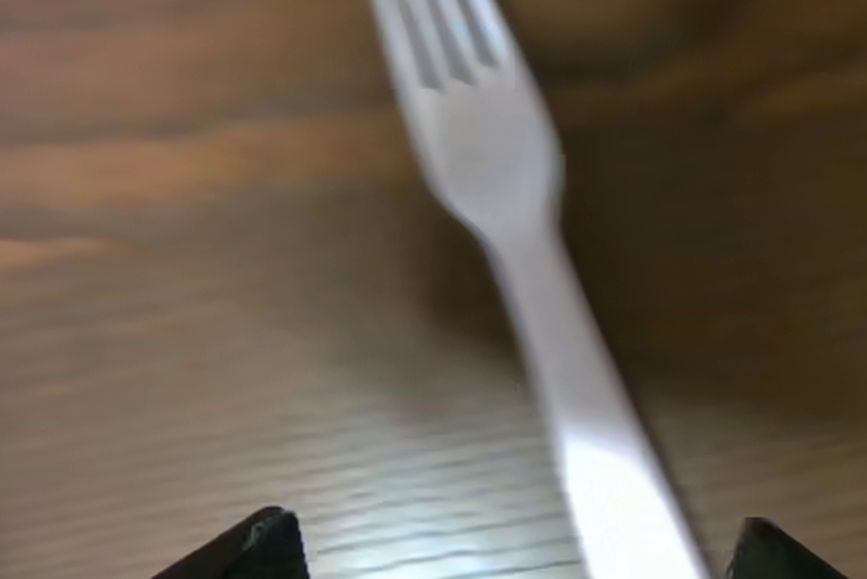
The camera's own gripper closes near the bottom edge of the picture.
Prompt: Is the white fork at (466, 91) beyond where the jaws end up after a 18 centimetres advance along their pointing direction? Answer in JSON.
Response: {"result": false}

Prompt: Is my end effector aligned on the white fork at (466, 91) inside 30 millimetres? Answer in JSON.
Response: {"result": false}

